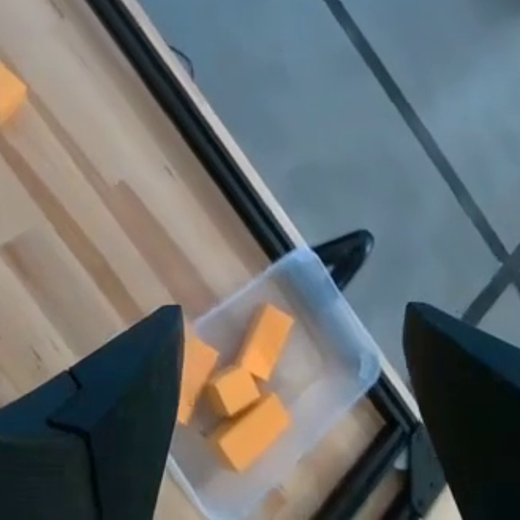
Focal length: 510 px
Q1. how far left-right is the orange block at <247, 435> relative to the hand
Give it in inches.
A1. 0.5 in left

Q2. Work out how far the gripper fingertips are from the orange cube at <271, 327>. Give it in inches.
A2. Roughly 13.4 in

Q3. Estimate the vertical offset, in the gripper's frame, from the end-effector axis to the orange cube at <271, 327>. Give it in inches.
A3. 6.8 in down

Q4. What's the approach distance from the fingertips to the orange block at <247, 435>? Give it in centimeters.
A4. Roughly 22.3 cm

